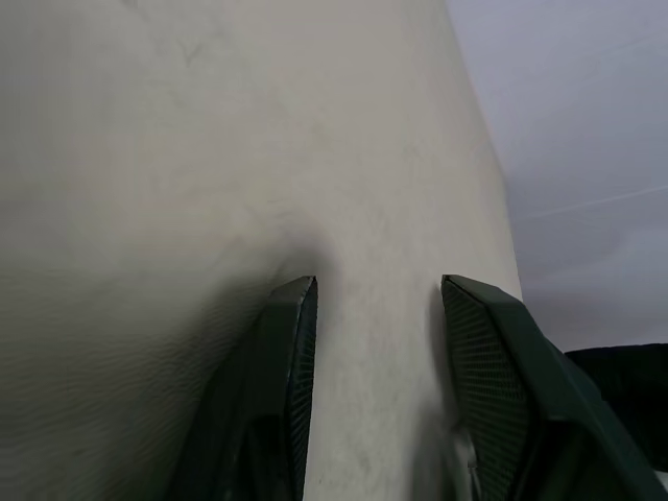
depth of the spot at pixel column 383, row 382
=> 12.8 centimeters
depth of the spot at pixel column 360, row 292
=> 12.8 centimeters
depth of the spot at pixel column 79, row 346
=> 6.1 centimeters
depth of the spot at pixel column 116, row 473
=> 6.2 centimeters
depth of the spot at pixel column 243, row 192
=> 9.3 centimeters
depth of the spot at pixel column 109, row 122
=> 6.7 centimeters
